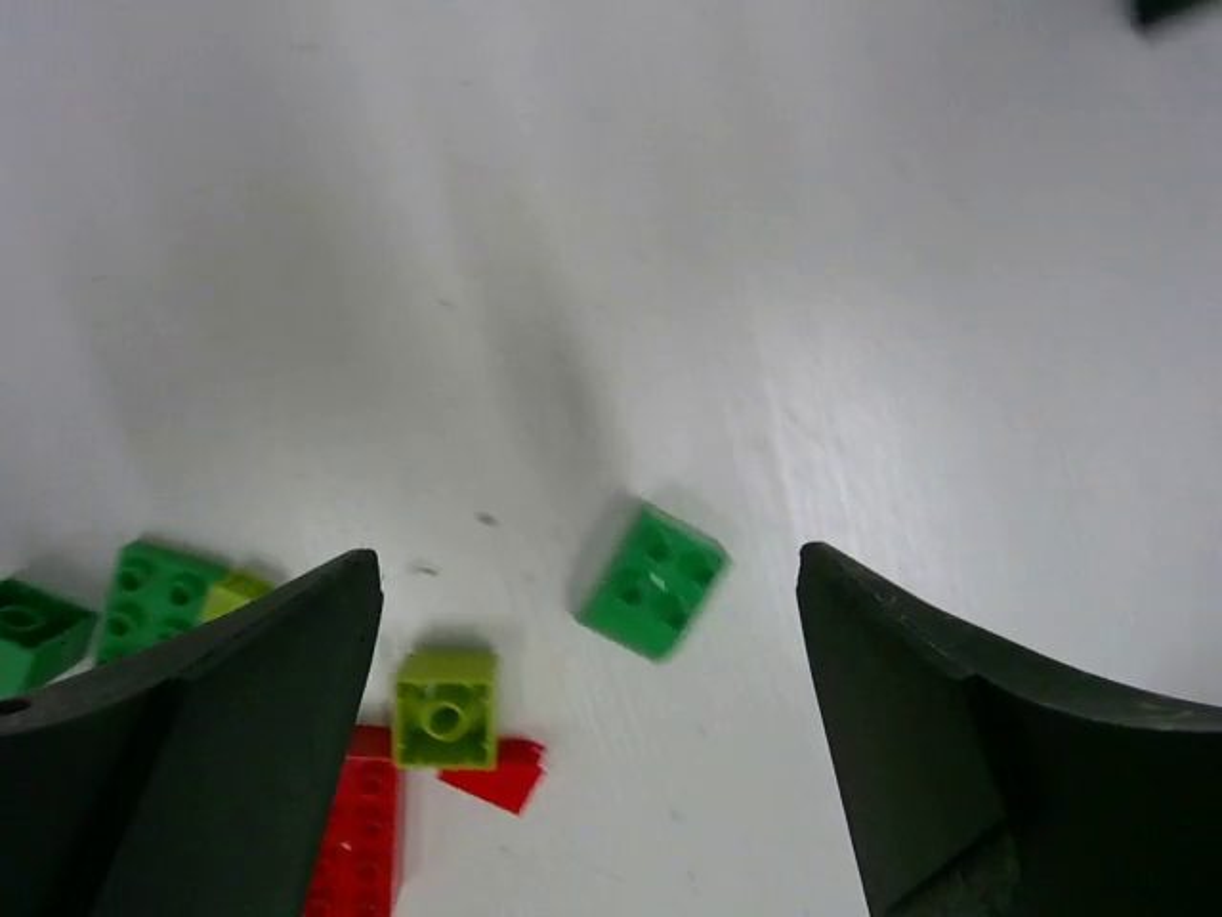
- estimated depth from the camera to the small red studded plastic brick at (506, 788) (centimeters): 25.2
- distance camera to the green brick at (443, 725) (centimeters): 24.2
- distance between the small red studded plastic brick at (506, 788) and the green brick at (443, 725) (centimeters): 3.2
